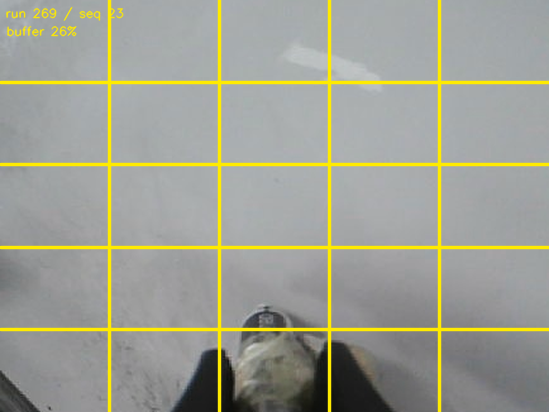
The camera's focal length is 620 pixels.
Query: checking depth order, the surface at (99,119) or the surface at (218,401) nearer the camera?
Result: the surface at (218,401)
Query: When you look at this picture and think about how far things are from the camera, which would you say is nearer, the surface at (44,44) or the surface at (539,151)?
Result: the surface at (539,151)
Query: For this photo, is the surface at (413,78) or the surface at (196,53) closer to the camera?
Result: the surface at (413,78)
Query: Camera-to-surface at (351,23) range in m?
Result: 0.190 meters
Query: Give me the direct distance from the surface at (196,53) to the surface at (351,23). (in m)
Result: 0.065 meters
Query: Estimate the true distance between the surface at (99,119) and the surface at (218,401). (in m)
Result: 0.200 meters
